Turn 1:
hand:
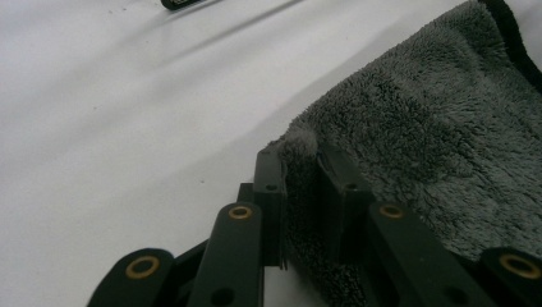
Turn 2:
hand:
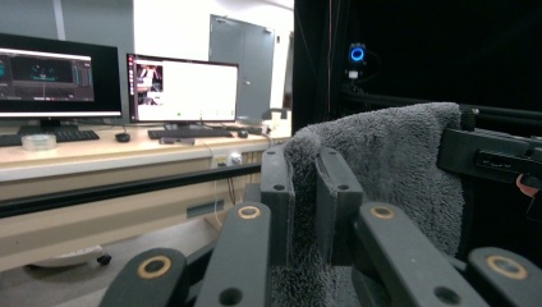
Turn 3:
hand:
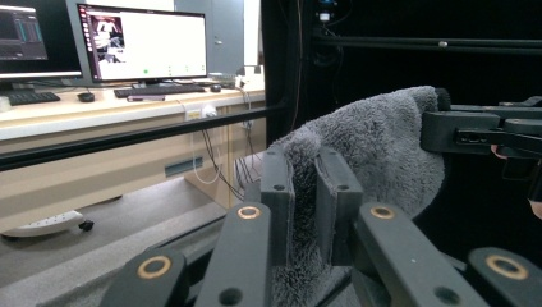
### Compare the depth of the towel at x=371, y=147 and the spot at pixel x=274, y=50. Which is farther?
the spot at pixel x=274, y=50

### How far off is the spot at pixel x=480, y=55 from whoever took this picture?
approx. 923 millimeters

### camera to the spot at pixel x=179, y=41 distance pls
approx. 1523 millimeters

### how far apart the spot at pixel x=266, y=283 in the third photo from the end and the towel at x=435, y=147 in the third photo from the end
approx. 76 millimeters

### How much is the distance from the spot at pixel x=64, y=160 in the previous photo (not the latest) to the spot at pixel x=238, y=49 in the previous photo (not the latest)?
approx. 4117 millimeters

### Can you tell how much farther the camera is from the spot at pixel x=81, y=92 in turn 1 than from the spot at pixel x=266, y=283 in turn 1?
approx. 20 millimeters

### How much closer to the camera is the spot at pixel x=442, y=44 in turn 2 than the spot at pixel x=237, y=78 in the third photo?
769 millimeters

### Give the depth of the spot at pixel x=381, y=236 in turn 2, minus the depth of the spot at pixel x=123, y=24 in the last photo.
-1282 millimeters

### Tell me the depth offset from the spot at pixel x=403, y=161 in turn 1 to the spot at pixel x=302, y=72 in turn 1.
approx. 41 millimeters

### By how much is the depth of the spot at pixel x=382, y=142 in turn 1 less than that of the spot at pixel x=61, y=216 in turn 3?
1340 millimeters

